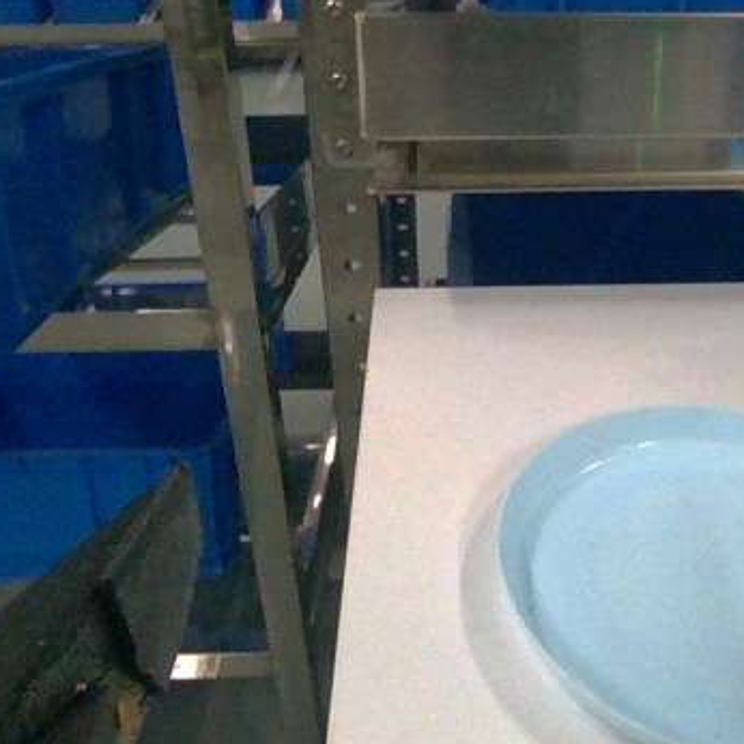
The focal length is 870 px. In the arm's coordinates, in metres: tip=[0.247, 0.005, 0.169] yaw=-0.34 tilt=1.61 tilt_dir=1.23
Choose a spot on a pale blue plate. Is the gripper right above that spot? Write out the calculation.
Pale blue plate: at (714, 579)
Going straight down, the gripper lands: below the image
Error right in the image ≈ 0.091 m
Error up in the image ≈ 0.183 m
Image right, in the arm's axes = (cos(yaw), sin(yaw)) = (cos(-0.34), sin(-0.34)) = (0.943, -0.333)
Image up, in the arm's axes = (-sin(yaw), cos(yaw)) = (0.333, 0.943)
Move = error right · image right + error up · image up = 0.091 · (0.943, -0.333) + 0.183 · (0.333, 0.943) = (0.147, 0.142) m
Goal = tip + move = (0.247, 0.005) + (0.147, 0.142) = (0.394, 0.147) m
Length of the move = √(0.147² + 0.142²) = 0.204 m
Lined up (within 0.02 m)? 0.204 ≥ 0.02, so no
